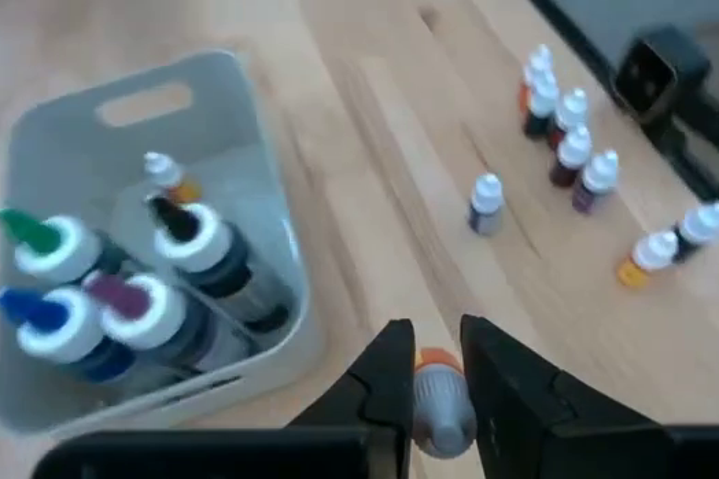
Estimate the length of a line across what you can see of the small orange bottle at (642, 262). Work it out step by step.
Actual size ≈ 3.8 cm
Opposite edges: (619, 281), (675, 236)
Apparent size = √((675 - 619)² + (281 - 236)²) = 72 px
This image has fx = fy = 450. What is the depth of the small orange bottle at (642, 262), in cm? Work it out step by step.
Depth = focal length × actual size / apparent size = 450 × 3.8 / 72 = 23.8 cm
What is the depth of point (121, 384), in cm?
21.2
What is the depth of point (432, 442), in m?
0.084
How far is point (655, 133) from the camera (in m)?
0.299
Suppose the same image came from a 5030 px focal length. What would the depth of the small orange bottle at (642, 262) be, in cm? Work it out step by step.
Depth = focal length × actual size / apparent size = 5030 × 3.8 / 72 = 265.5 cm
